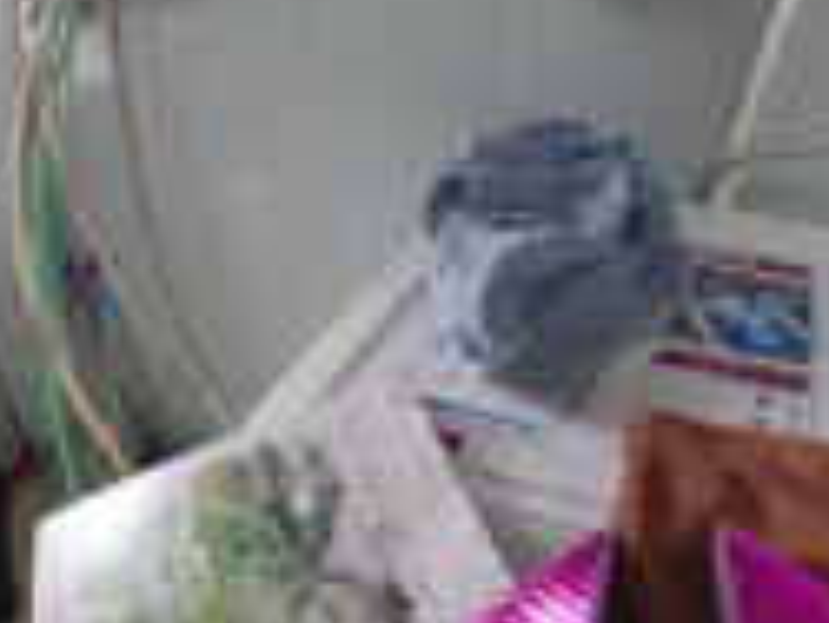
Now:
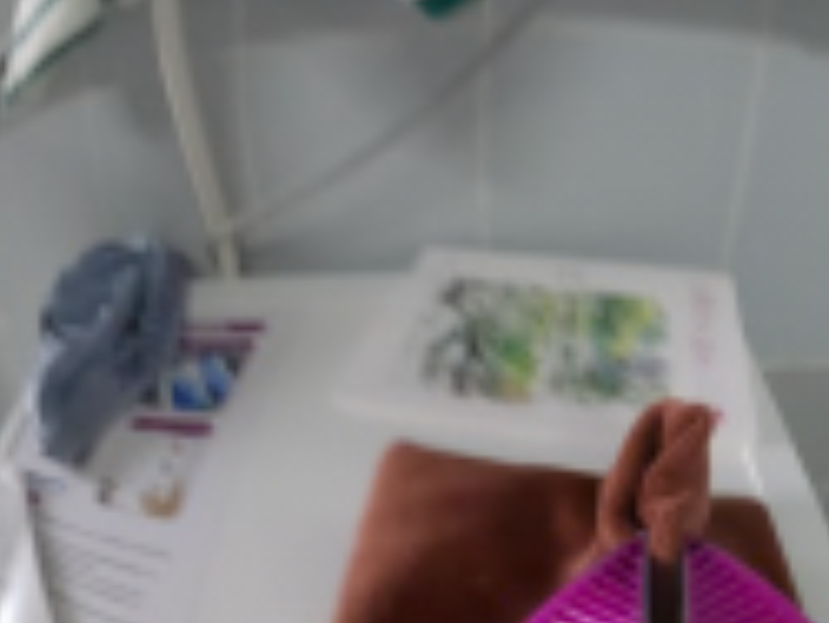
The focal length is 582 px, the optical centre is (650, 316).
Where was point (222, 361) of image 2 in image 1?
[774, 302]
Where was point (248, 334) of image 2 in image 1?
[794, 277]
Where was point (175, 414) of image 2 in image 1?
[733, 355]
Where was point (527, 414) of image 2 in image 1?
out of view
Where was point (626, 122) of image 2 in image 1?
out of view
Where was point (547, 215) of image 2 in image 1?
out of view
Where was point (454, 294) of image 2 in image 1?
out of view
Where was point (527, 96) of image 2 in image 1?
out of view
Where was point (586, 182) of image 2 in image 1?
out of view
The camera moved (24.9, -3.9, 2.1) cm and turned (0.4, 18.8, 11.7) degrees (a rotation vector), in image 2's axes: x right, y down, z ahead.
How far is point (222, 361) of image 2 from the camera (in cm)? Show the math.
In image 1: (774, 302)
Lens distortion: too large to triangulate
Estimated depth ≈ 31.1 cm
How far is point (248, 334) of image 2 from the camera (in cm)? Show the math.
In image 1: (794, 277)
Lens distortion: too large to triangulate
Estimated depth ≈ 33.7 cm
